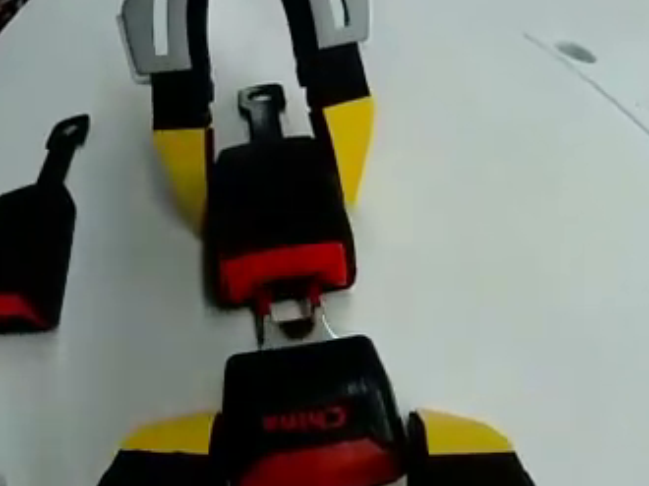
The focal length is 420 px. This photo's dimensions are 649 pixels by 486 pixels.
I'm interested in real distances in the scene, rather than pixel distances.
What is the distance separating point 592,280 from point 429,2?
1.061 feet

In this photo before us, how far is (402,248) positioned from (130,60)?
0.435ft

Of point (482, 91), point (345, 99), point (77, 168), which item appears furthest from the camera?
point (482, 91)

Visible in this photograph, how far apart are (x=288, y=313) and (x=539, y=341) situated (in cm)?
9.7

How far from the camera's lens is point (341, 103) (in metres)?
0.158

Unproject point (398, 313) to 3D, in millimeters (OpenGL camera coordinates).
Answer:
(28, -26, -152)

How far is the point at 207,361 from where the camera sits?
0.141 metres

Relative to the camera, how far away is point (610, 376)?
131 millimetres

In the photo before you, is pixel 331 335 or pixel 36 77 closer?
pixel 331 335

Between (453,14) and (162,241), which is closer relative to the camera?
(162,241)

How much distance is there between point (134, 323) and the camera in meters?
0.149

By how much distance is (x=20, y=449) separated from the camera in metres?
0.112

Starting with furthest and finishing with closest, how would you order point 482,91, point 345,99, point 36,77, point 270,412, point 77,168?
point 36,77, point 482,91, point 77,168, point 345,99, point 270,412

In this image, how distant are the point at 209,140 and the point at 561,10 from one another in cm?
46.2

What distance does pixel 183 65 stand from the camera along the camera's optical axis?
14.0 cm

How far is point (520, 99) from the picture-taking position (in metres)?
0.248

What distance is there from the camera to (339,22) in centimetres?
15.4

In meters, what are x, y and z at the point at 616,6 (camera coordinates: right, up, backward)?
(0.454, 0.355, -0.443)

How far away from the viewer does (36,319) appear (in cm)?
13.4

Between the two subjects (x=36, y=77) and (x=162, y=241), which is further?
(x=36, y=77)

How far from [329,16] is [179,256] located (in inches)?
4.55

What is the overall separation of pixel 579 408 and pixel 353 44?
164 mm

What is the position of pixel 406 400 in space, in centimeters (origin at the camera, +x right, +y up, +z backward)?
(2.8, -5.3, -13.1)
